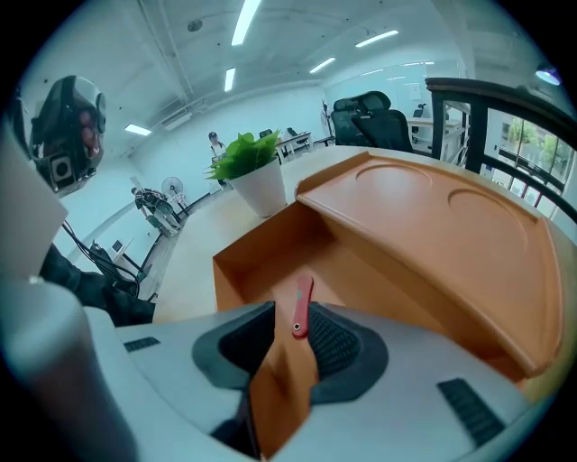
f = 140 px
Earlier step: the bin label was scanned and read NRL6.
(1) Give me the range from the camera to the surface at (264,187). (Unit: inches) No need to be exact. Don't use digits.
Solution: nine inches
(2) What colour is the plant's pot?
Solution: White
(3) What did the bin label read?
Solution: The bin label read NRL6.
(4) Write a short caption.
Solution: A gripper reaches toward a small red object in an open orange box on a table.
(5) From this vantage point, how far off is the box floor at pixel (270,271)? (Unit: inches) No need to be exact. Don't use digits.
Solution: seven inches
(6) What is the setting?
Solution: An indoor office or lab space
